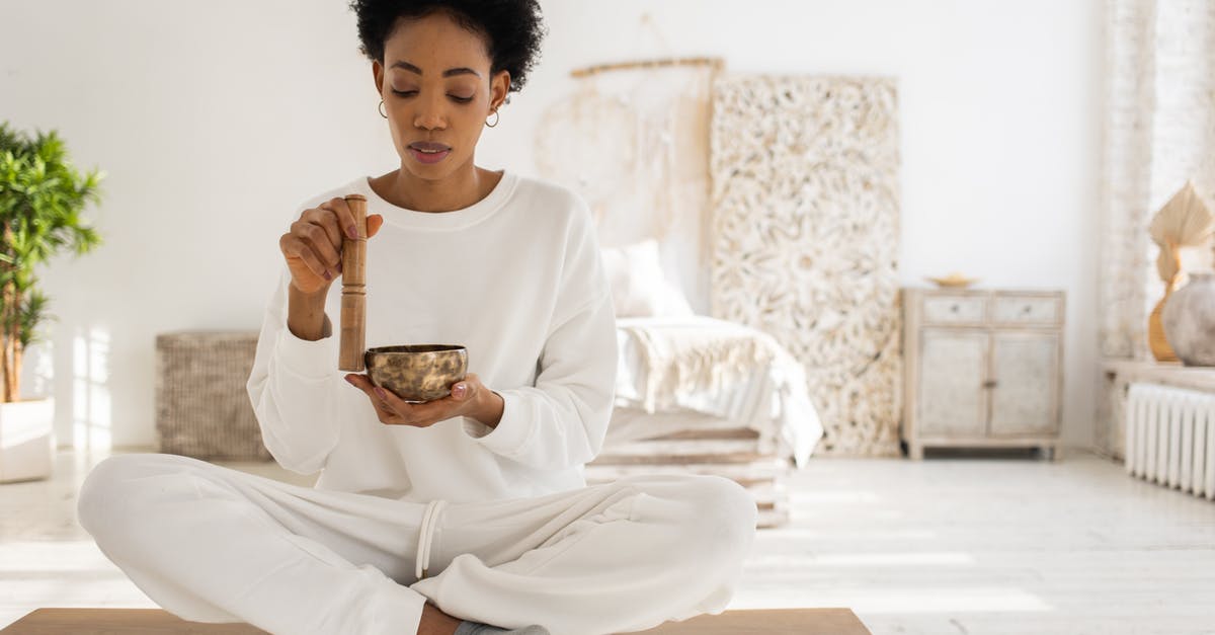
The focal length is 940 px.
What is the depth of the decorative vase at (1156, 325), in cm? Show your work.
Edge pixels: (1168, 281), (1171, 363)
Actual size: about 38.2 cm
Apparent size = sqrt((1171 - 1168)^2 + (363 - 281)^2) = 82 px
Depth = focal length * actual size / apparent size = 940 * 38.2 / 82 = 437.9 cm
